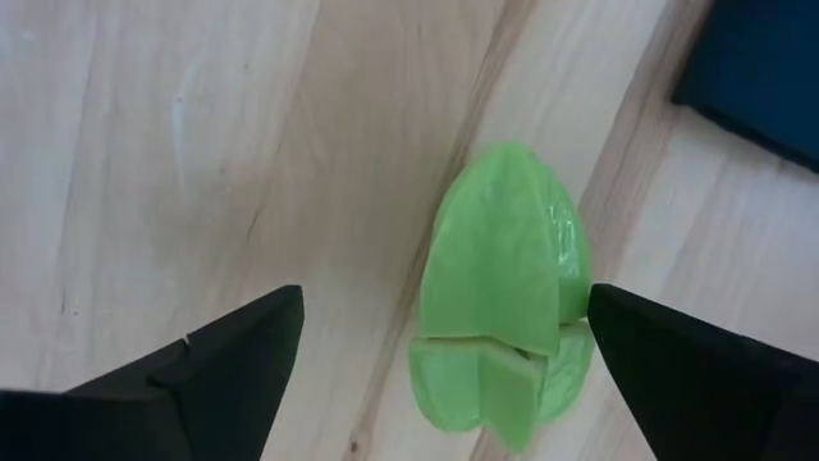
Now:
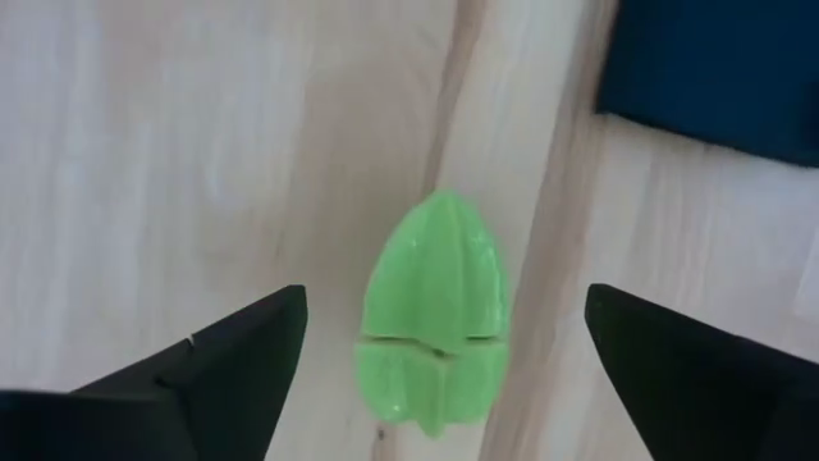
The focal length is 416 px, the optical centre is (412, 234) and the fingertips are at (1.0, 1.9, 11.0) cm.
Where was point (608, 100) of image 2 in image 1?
[688, 90]
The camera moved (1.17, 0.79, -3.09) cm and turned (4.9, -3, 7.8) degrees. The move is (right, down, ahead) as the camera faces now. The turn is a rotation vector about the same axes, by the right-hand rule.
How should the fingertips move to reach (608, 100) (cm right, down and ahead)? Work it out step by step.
In image 1: (688, 90)
Lens distortion: small
With the camera's turn undone = (688, 90) rotated by (-4.9, 3, -7.8) degrees = (691, 87)
Shift in x = 691 − 608 = 83 px
Pixels from centre = 691 − 412 = 279 px
Depth = (focal length × move right − pixels from centre × move ahead) ÷ shift = (416 × 1.17 − 279 × (-3.09)) ÷ 83 = (486.72 − (-862.11)) ÷ 83 = 1348.83 ÷ 83 = 16.3 cm
Right of the camera = (x − centre x) × depth ÷ focal length = (608 − 412) × 16.3 ÷ 416 = 7.7 cm
Down from the camera = (y − centre y) × depth ÷ focal length = (100 − 234) × 16.3 ÷ 416 = -5.3 cm
Offset = (right, down, depth) − fingertips = (7.7, -5.3, 16.3) − (1.0, 1.9, 11.0) = (6.7, -7.2, 5.3) cm
If I closed now, would that point be between the fingertips? no
